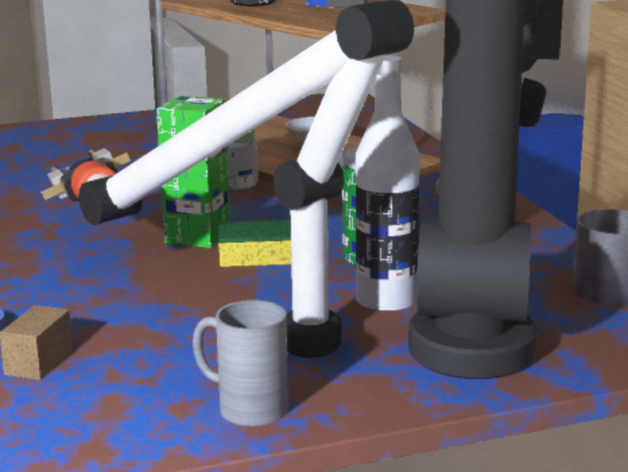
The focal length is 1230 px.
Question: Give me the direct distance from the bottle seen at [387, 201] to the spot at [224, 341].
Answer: 0.32 metres.

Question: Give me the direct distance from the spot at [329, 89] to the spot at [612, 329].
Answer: 0.46 metres.

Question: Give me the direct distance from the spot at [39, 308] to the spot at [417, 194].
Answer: 0.46 metres.

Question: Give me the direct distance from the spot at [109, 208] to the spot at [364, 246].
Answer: 0.30 metres.

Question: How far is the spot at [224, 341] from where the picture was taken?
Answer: 1.21 metres.

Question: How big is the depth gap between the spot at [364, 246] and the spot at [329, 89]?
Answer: 0.23 metres.

